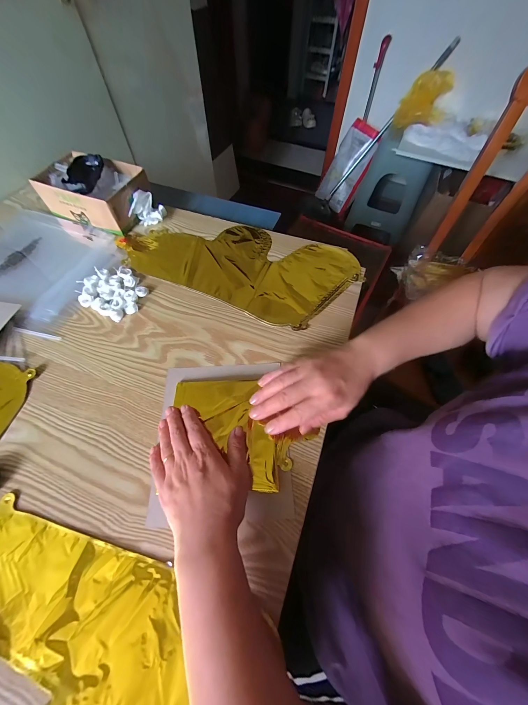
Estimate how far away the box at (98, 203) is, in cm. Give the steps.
Opposite edges: (29, 180), (129, 208)
Physical size ≈ 21.3 cm
Size in the image = √((129 − 29)² + (208 − 180)²) = 104 px
Focal length ≈ 250 px
Distance = focal length × physical size ÷ size in the image = 250 × 21.3 ÷ 104 = 51.2 cm
